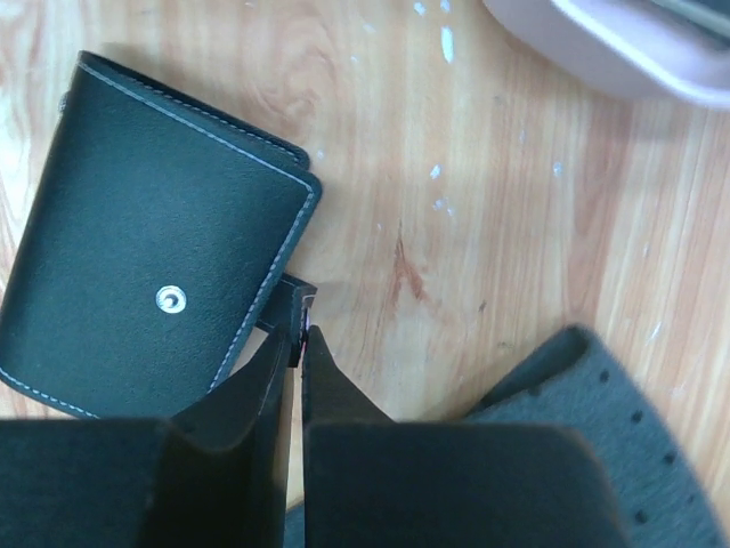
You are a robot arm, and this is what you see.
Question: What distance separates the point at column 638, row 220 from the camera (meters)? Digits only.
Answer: 0.176

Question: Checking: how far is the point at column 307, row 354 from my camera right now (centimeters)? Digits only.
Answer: 11.5

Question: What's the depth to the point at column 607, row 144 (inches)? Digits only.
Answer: 6.6

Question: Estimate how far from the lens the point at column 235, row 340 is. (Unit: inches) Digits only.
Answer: 5.8

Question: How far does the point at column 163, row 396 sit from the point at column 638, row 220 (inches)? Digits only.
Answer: 6.7

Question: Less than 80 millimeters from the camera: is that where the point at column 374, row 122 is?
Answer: No.

